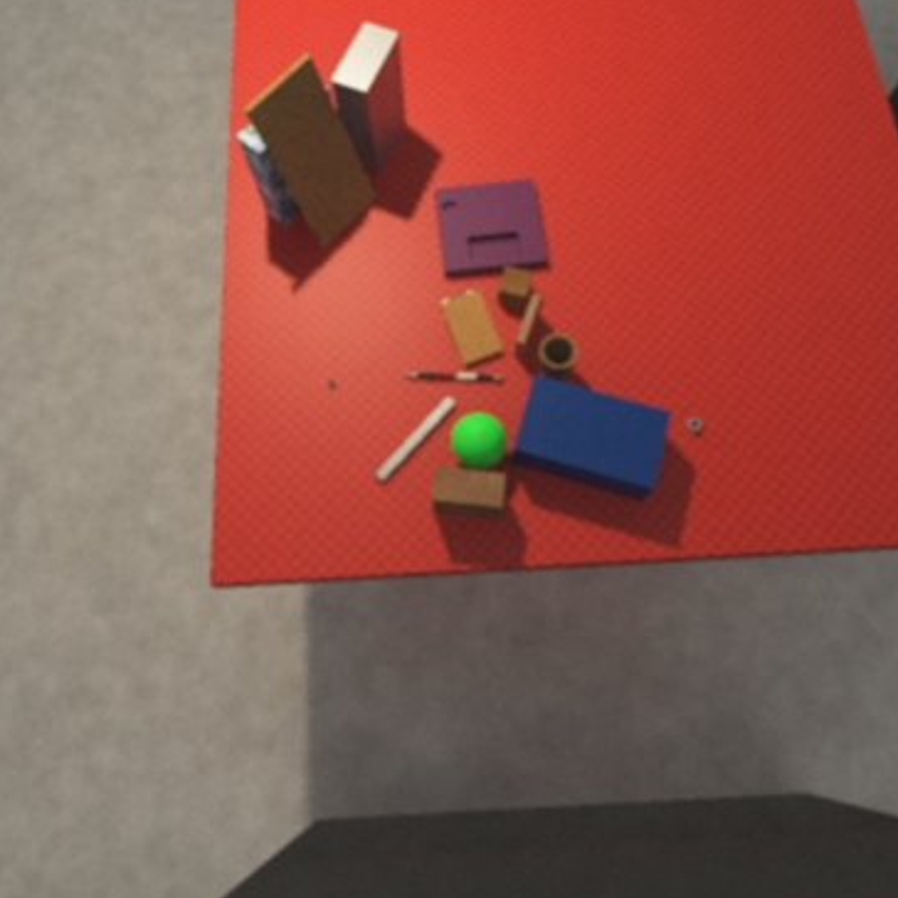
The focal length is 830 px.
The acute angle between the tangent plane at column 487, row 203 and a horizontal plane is 0°.
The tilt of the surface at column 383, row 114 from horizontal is 90°.
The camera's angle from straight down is 17°.
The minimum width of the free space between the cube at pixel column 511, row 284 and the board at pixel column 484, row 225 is 13 millimeters.
